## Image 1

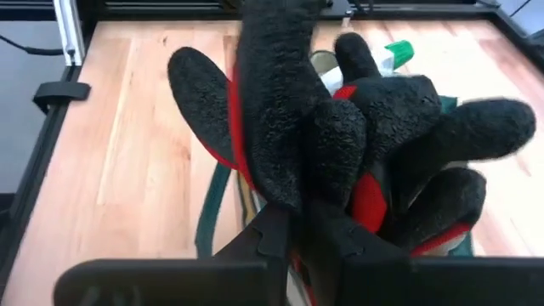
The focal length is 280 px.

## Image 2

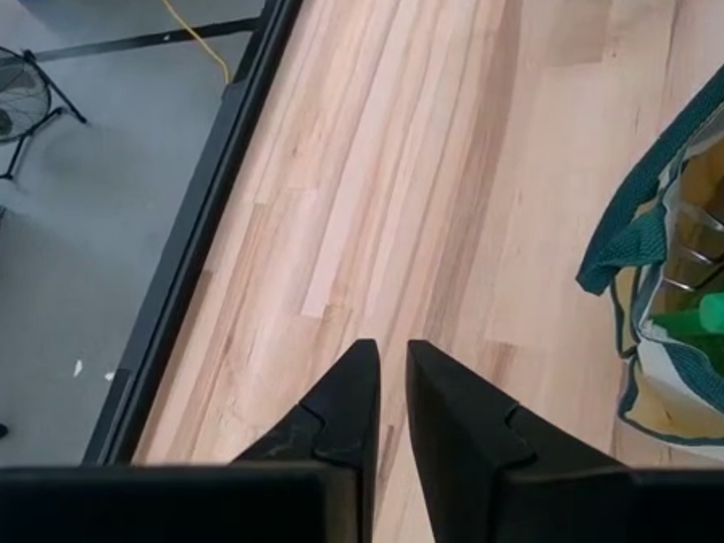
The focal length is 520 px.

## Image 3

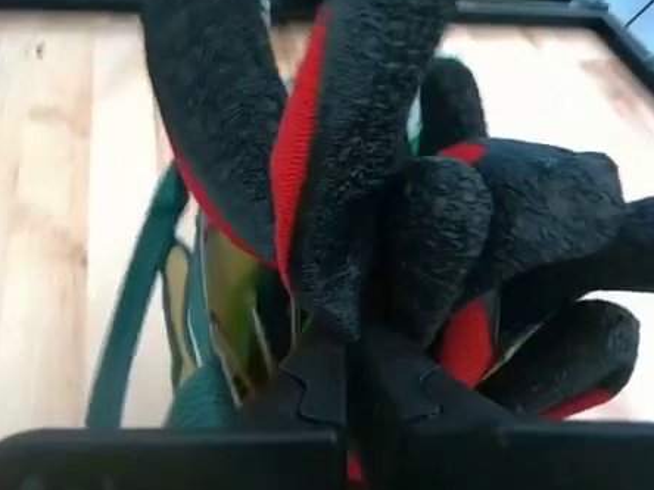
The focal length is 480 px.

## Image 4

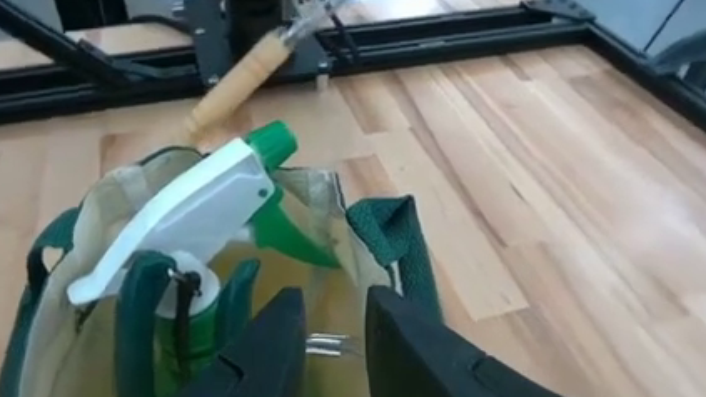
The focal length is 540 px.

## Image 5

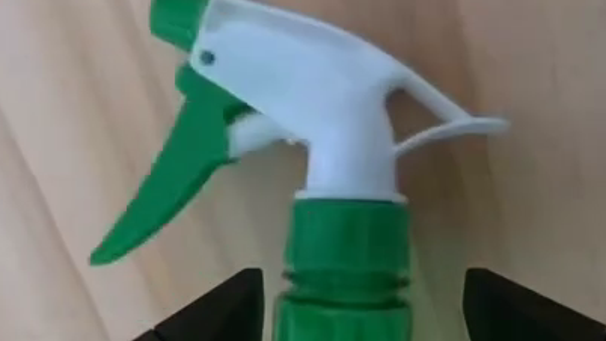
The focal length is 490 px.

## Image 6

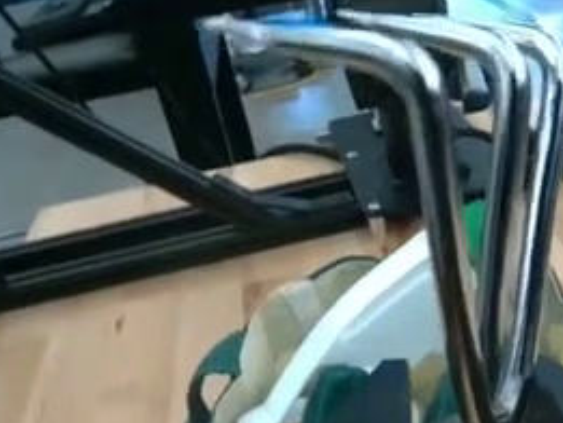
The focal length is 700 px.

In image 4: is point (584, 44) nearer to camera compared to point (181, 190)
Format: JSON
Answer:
{"answer": false}
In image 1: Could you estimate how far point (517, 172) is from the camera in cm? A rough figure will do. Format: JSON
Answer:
{"answer_cm": 34}
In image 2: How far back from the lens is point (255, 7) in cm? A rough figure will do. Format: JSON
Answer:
{"answer_cm": 212}
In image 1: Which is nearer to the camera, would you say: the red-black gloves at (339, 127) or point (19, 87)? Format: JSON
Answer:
{"answer": "red-black gloves at (339, 127)"}
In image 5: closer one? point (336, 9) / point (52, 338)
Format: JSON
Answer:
{"answer": "point (336, 9)"}
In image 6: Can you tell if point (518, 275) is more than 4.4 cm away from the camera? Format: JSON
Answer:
{"answer": true}
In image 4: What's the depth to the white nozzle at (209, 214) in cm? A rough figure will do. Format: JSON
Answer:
{"answer_cm": 18}
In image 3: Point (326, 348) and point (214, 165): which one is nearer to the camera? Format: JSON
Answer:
{"answer": "point (326, 348)"}
